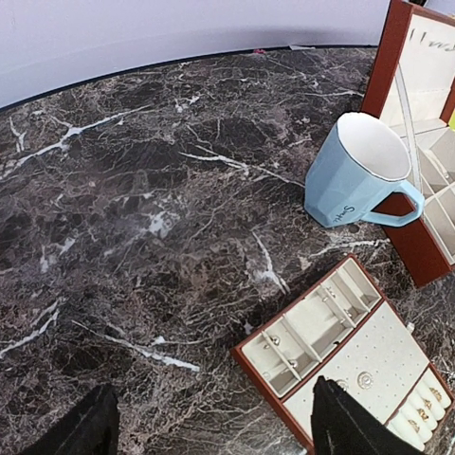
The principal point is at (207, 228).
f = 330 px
**How far and in which direction is the blue mug from the gripper's fingertips? Give it as x, y, z in millimetres using camera axes x right, y down, z forward.**
(123, -105, 152)

